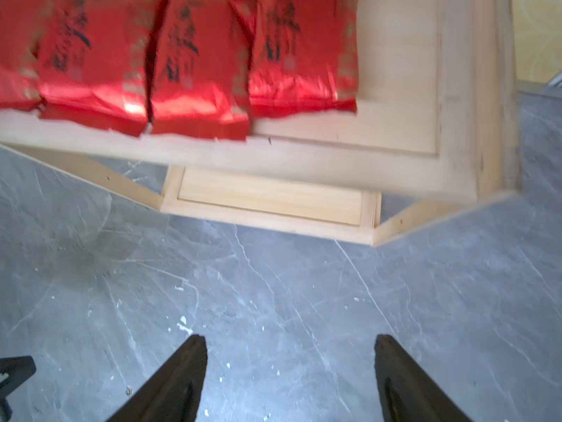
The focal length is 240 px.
Prompt: Please determine how far apart the spot at 237,19 and the shelf at 306,157 are.
Response: 8.7 cm.

Prompt: how far away is the spot at 69,294 from the spot at 475,159
Response: 48.2 cm.

Prompt: I want to know how far the shelf at 306,157 is from the camera.
Response: 13.5 cm.

Prompt: If I drew a straight line from the spot at 435,196 to the spot at 245,100, how long would it be?
Response: 11.4 cm.

Prompt: depth of the spot at 69,294
Response: 34.6 cm.

Prompt: Roughly how far is the spot at 154,337 from the spot at 46,68 in the actual scene?
Response: 30.2 cm.

